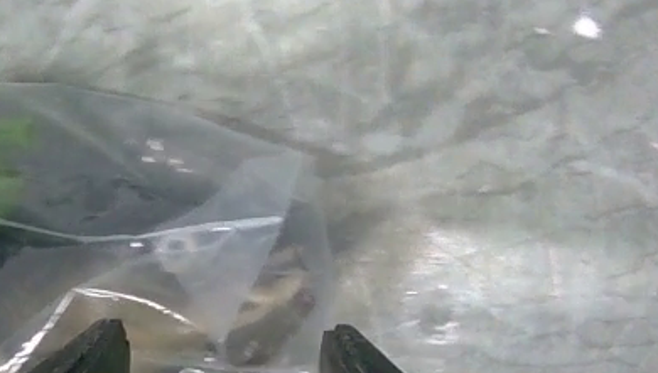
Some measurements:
- Quick one: depth of point <61, 291>?
(1) 17.5 centimetres (2) 11.2 centimetres (3) 27.5 centimetres (4) 43.1 centimetres
- (1)
- Determine whether point <545, 286> is positioned at a distance of less than 40 centimetres from the camera.
(1) No (2) Yes
- (2)
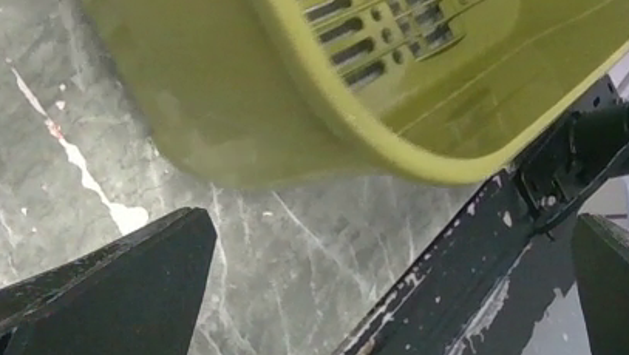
- Quick one: depth of point <405, 286>?
(1) 27.0 centimetres (2) 70.9 centimetres (3) 43.7 centimetres
- (3)
- Determine whether point <59, 181> is positioned at a distance of less than 70 centimetres from the camera.
(1) No (2) Yes
- (2)
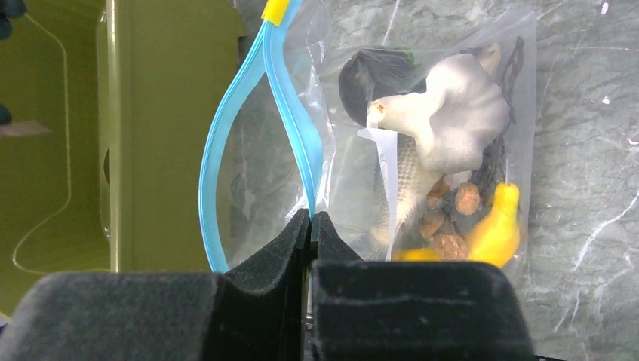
- Quick one: depth of point <326, 40>?
(1) 95.8 centimetres (2) 19.3 centimetres (3) 56.2 centimetres (4) 32.9 centimetres
- (4)
- Determine whether point <325, 96> is positioned at a distance of less than 20 centimetres from the camera.
(1) Yes (2) No
- (2)
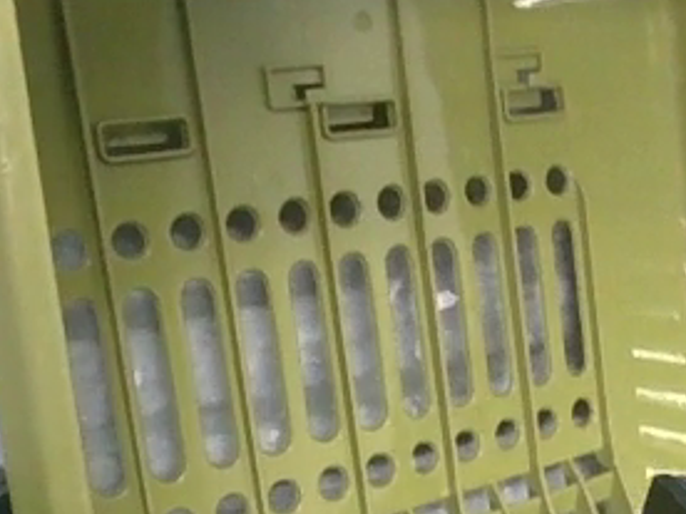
- Quick one: depth of point <582, 202>?
(1) 55.2 centimetres (2) 31.4 centimetres (3) 97.1 centimetres
- (2)
- Determine whether point <292, 306> is positioned at a distance of less than 70 centimetres from the camera.
(1) Yes (2) No
- (1)
